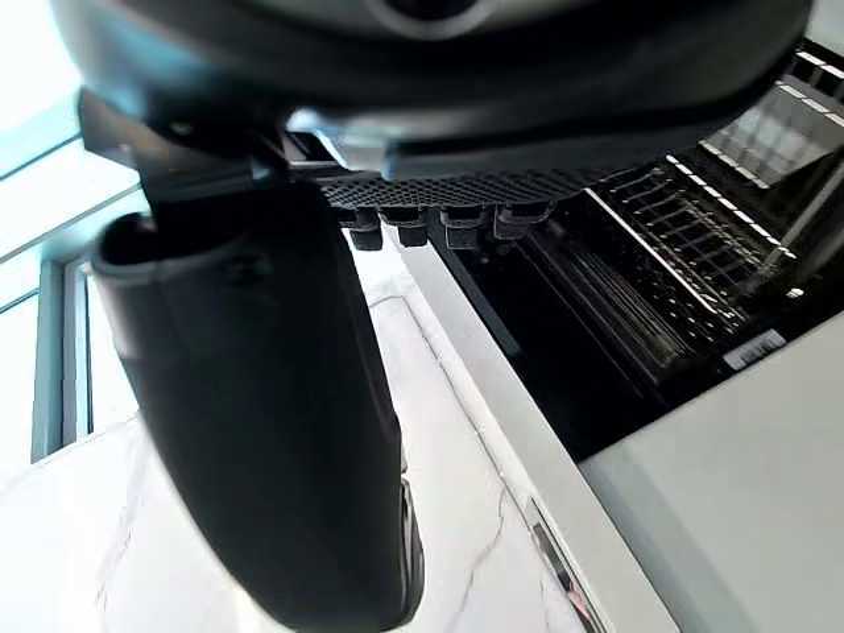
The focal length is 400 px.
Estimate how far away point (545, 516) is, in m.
0.280
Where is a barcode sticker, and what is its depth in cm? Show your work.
Pixel: (766, 343)
Edges: (728, 364), (780, 335)
Apparent size = √((780 − 728)² + (364 − 335)²) = 60 px
Physical size ≈ 5.4 cm
Distance = focal length × physical size ÷ apparent size = 400 × 5.4 ÷ 60 = 36.0 cm
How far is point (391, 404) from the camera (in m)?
0.076
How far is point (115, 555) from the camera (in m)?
0.549
